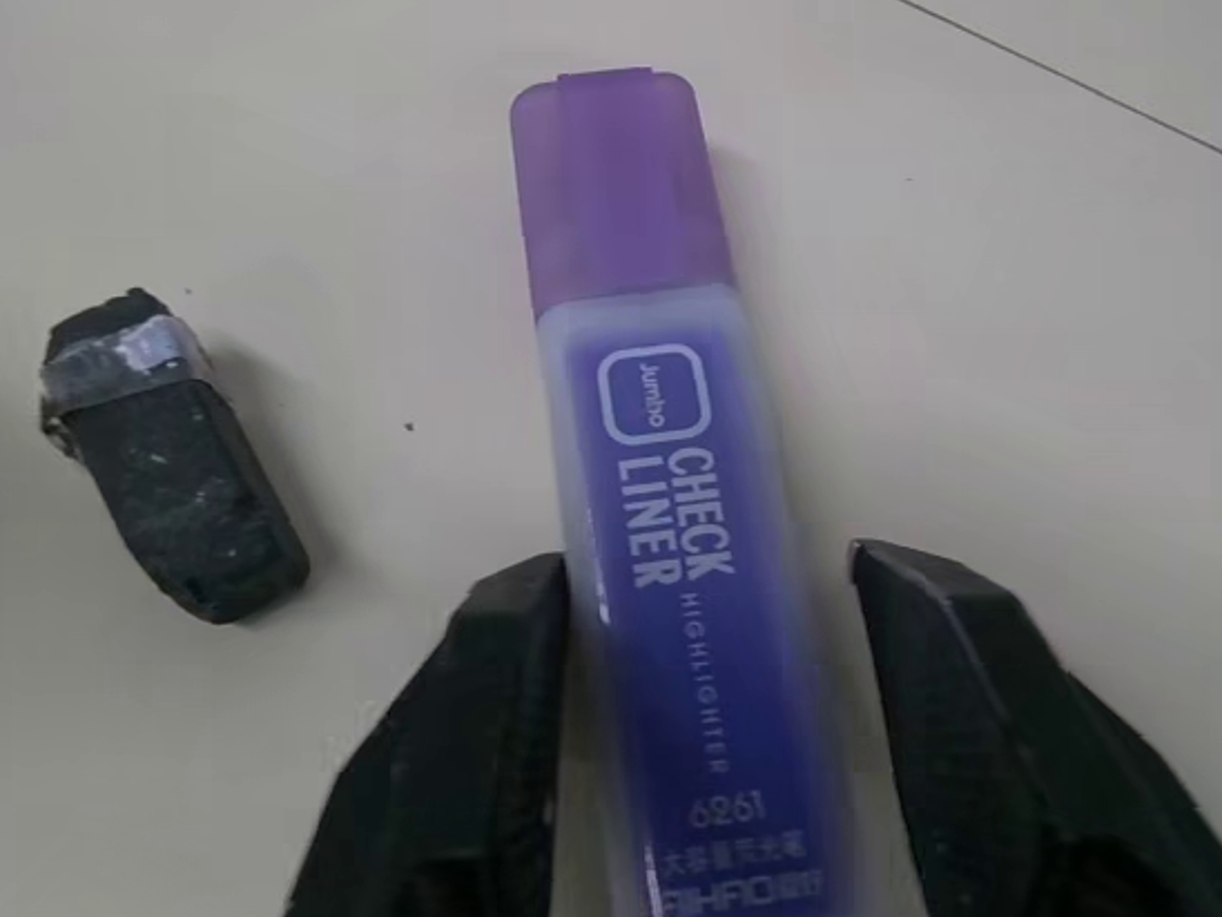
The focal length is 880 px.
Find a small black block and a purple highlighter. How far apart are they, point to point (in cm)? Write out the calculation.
Small black block: pixel (172, 489), depth ~ 9.9 cm
Purple highlighter: pixel (654, 465), depth ~ 9.7 cm
Offset across the image ~ 5.5 cm
Depth offset = 9.9 - 9.7 = 0.2 cm
Straight-line distance = sqrt(offset across the image**2 + depth offset**2) = sqrt(5.5**2 + 0.2**2) = 5.5 cm
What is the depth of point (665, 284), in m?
0.104
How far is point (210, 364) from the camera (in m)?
0.118
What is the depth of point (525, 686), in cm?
7.0
